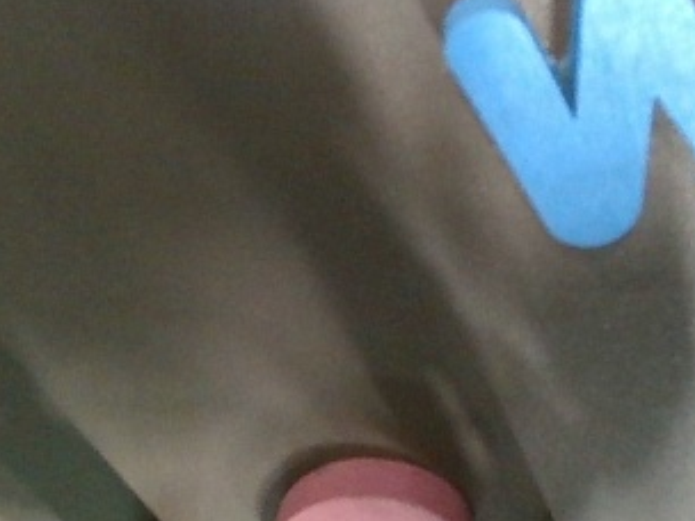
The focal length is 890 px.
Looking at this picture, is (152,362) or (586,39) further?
(152,362)

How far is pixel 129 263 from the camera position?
0.119 metres

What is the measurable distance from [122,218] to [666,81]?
2.67 inches

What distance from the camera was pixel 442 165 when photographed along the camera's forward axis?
107mm

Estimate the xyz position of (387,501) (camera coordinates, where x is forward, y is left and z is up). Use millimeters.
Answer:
(131, -6, -36)

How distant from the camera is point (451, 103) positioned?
102mm

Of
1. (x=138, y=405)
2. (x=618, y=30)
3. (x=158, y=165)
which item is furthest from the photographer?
(x=138, y=405)

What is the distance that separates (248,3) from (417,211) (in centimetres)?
3.2

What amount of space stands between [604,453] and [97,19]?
9.2 centimetres

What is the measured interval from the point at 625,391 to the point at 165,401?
6.7cm

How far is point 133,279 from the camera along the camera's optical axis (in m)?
0.121

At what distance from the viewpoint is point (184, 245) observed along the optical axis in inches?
4.61

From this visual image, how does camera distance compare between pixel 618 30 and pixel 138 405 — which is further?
pixel 138 405

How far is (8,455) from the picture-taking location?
14.2 centimetres

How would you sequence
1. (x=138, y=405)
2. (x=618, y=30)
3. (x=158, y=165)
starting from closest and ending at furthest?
1. (x=618, y=30)
2. (x=158, y=165)
3. (x=138, y=405)

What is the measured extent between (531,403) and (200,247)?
5.2cm

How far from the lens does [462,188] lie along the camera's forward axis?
10.8 cm

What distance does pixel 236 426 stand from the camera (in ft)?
0.441

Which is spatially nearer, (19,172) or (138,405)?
(19,172)

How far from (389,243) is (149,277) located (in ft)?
0.107

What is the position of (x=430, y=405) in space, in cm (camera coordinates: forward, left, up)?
(12.9, -1.2, -2.1)

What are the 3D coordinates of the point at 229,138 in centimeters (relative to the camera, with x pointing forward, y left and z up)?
(10.8, 1.4, 1.5)

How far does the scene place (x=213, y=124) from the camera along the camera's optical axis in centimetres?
10.7
